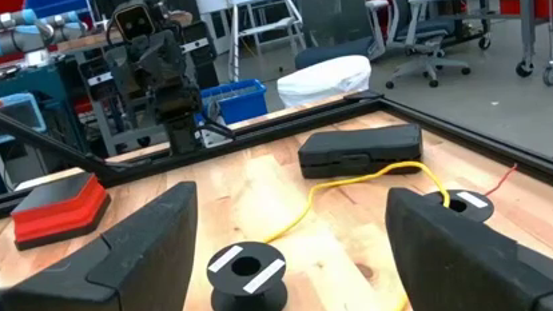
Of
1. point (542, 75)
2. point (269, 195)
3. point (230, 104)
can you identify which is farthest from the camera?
point (542, 75)

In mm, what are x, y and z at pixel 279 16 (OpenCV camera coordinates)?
(33, -1619, 4957)

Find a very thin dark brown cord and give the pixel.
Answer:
(502, 175)

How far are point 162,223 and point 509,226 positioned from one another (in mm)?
413

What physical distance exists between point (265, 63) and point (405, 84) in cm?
165.7

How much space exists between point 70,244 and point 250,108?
1625 millimetres

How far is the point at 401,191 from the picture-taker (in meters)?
0.106

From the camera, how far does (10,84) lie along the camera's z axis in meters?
2.228

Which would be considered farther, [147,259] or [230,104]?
[230,104]

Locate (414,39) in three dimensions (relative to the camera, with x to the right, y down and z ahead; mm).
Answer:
(1102, -935, 3470)

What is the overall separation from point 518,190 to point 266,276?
0.292m

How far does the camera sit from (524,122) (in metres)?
2.468

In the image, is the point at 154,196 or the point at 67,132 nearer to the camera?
the point at 154,196

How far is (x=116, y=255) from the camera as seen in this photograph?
0.221 ft

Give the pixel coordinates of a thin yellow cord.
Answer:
(346,182)

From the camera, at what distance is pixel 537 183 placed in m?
0.472

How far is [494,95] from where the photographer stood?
297.7 cm

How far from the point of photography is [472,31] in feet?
13.832

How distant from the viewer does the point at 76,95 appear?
258.7 centimetres
